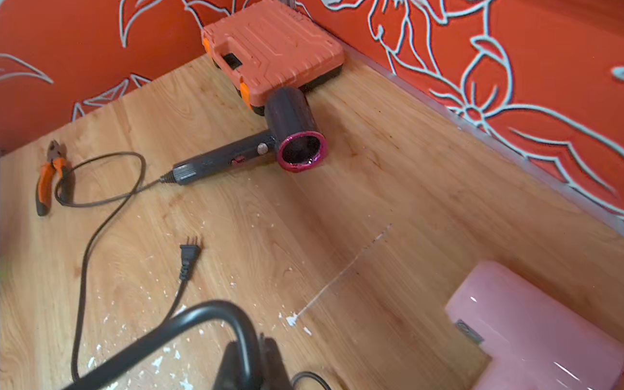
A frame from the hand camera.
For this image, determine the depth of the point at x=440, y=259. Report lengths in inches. 16.9 in
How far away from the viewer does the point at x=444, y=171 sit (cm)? 49.9 cm
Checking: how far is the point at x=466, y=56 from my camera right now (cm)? 51.5 cm
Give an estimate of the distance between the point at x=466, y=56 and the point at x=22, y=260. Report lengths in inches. 28.6 in
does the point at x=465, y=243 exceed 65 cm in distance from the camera No
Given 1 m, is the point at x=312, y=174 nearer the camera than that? Yes
